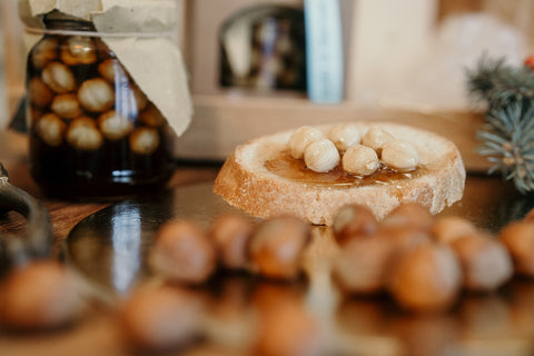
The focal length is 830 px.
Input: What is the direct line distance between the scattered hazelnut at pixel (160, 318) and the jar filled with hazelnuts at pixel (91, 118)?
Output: Taking depth into account, the scattered hazelnut at pixel (160, 318) and the jar filled with hazelnuts at pixel (91, 118) are 134 millimetres apart.
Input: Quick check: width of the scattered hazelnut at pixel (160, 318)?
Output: The scattered hazelnut at pixel (160, 318) is approximately 18 millimetres in width.
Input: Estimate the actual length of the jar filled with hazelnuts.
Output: The longest measurement of the jar filled with hazelnuts is around 82 millimetres.
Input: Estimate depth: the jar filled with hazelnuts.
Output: The picture puts the jar filled with hazelnuts at a depth of 345 millimetres.
